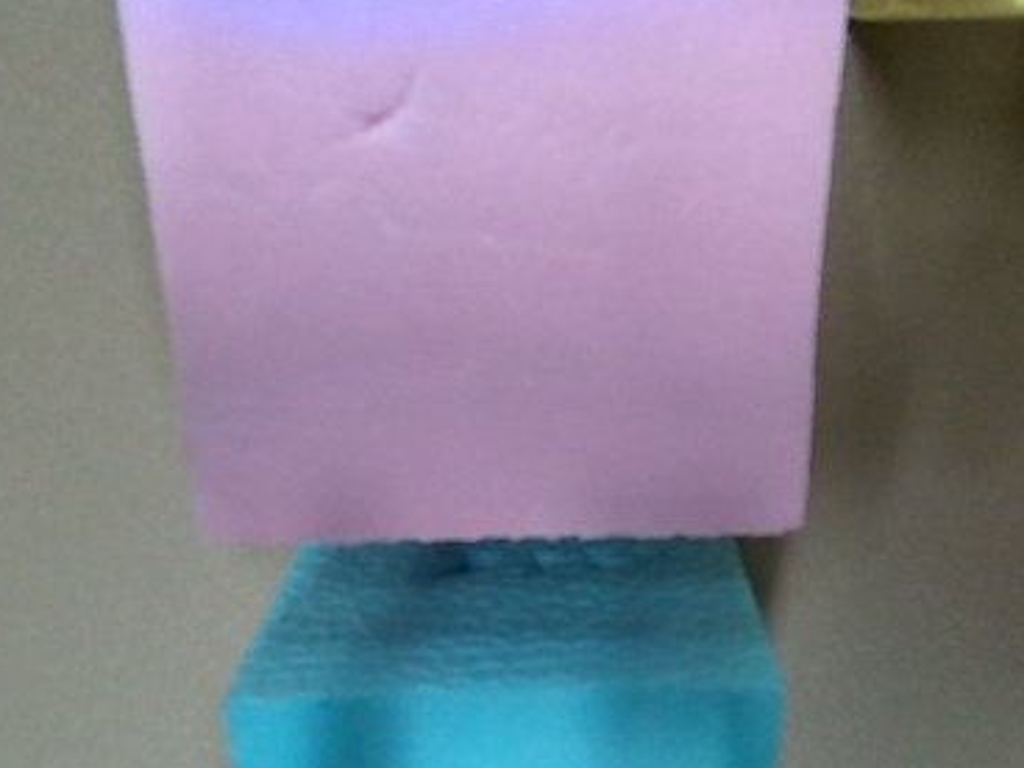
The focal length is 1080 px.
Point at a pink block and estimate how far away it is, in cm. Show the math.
Position in the image: (485, 62)
Opposite edges: (146, 171), (827, 159)
Apparent span = sqrt((827 - 146)^2 + (171 - 159)^2) = 681 px
True span ≈ 5.7 cm
Depth = focal length * true span / apparent span = 1080 * 5.7 / 681 = 9.0 cm
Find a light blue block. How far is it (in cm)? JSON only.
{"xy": [505, 744], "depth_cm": 11.1}
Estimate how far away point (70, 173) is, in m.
0.146
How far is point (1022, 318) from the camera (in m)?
0.156
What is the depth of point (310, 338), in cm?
9.5
